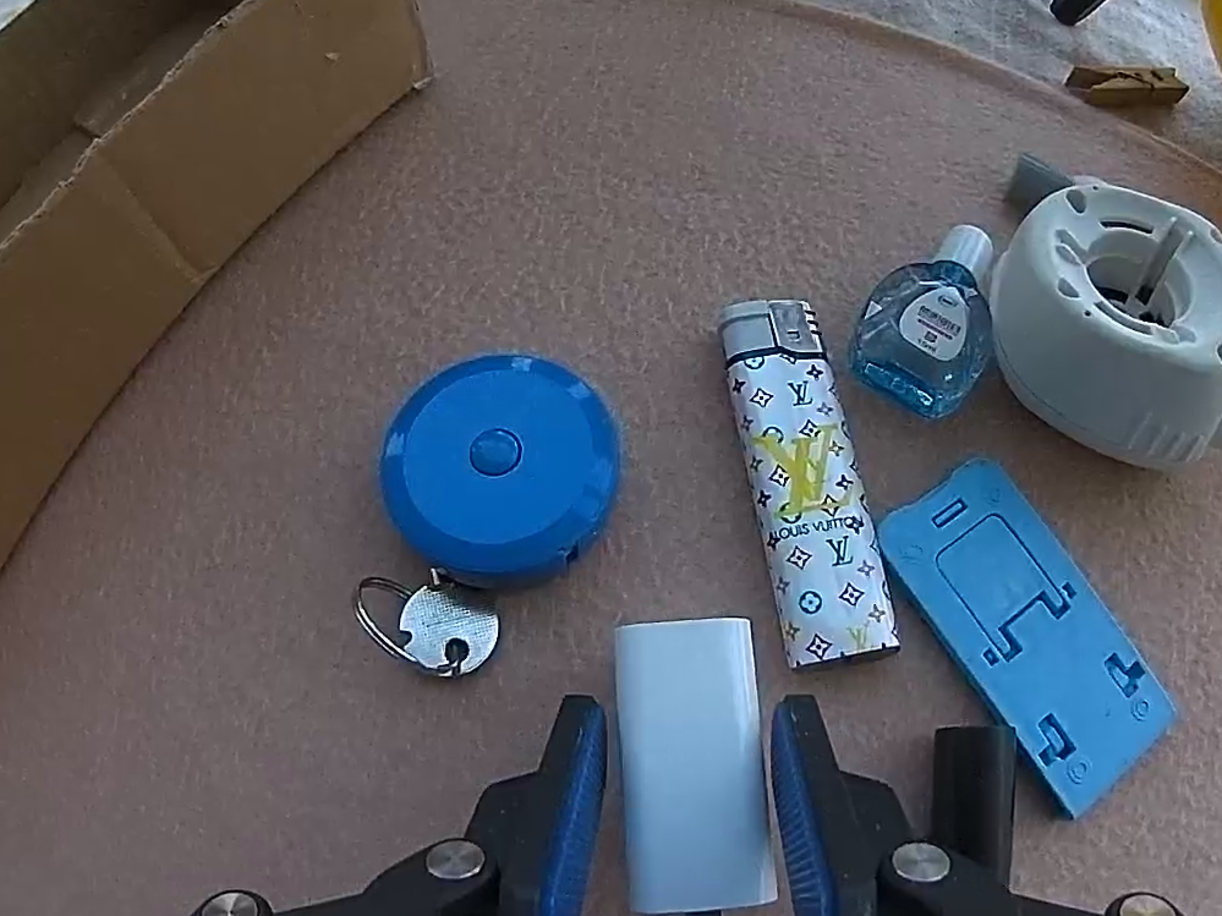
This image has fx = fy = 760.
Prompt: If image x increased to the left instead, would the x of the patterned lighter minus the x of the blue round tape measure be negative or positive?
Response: negative

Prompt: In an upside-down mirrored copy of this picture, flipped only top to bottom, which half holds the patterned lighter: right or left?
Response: right

